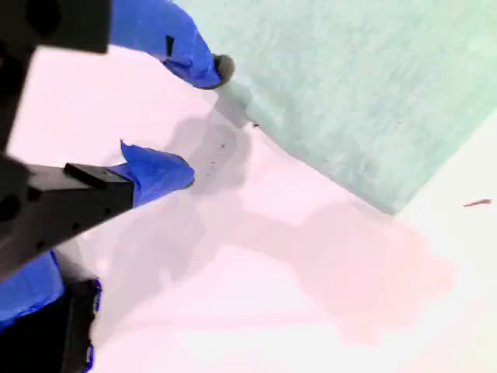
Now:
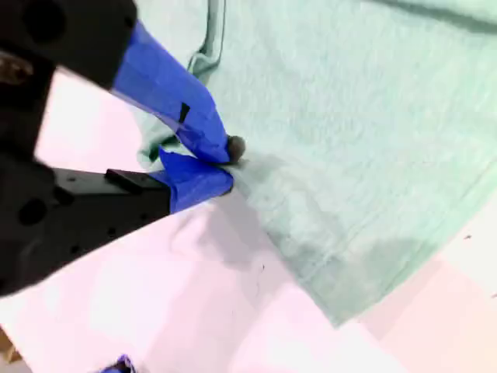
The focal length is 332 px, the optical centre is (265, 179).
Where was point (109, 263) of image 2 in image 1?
[68, 148]
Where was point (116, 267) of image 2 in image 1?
[76, 154]
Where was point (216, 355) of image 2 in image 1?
[165, 263]
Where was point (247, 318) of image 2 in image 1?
[208, 233]
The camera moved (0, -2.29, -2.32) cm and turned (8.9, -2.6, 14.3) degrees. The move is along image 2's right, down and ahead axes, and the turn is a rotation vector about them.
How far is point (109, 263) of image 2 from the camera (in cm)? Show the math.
Same point in image 1: (68, 148)
Lens distortion: too large to triangulate
Depth ≈ 23.2 cm
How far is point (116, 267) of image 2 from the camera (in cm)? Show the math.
Same point in image 1: (76, 154)
Lens distortion: too large to triangulate
Depth ≈ 22.8 cm
